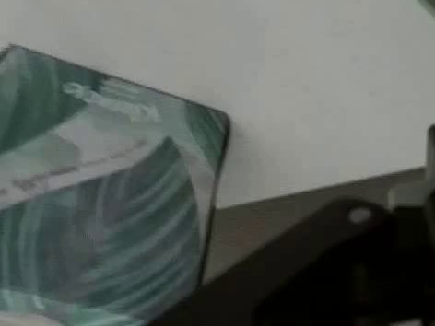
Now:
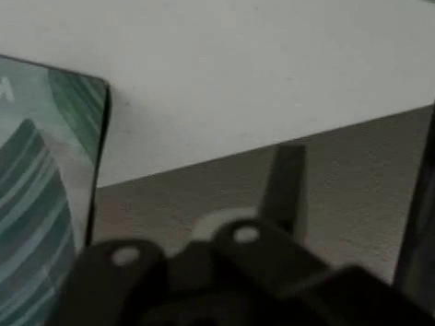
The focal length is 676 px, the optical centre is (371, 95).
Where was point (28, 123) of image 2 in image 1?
[168, 139]
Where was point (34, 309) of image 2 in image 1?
[169, 274]
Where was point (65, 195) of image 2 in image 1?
[194, 195]
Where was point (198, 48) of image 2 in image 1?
[301, 89]
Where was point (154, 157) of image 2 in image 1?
[255, 185]
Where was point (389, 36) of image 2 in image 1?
out of view
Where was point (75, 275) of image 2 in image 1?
on the gripper
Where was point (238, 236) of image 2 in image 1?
on the gripper
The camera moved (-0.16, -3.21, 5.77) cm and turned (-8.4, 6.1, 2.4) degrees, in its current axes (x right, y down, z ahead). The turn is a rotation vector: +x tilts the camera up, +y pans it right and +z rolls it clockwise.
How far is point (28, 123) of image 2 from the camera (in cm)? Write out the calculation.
Same point in image 1: (168, 139)
Lens distortion: small
With the camera's turn undone = (168, 139) rotated by (8.4, -6.1, -2.4) degrees = (86, 50)
Shift in y = 50 - 123 = -73 px
Pixels from centre = 50 - 95 = -45 px
Depth = (focal length * move down - pixels from centre * move ahead) / shift = (676 * (-3.21) - (-45) * 5.77) / (-73) = (-2169.96 - (-259.65)) / (-73) = -1910.31 / (-73) = 26.2 cm
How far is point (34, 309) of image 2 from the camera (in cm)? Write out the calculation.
Same point in image 1: (169, 274)
Lens distortion: small
With the camera's turn undone = (169, 274) rotated by (8.4, -6.1, -2.4) degrees = (101, 186)
Shift in y = 186 - 309 = -123 px
Pixels from centre = 186 - 95 = 91 px
Depth = (focal length * move down - pixels from centre * move ahead) / shift = (676 * (-3.21) - 91 * 5.77) / (-123) = (-2169.96 - 525.07) / (-123) = -2695.03 / (-123) = 21.9 cm
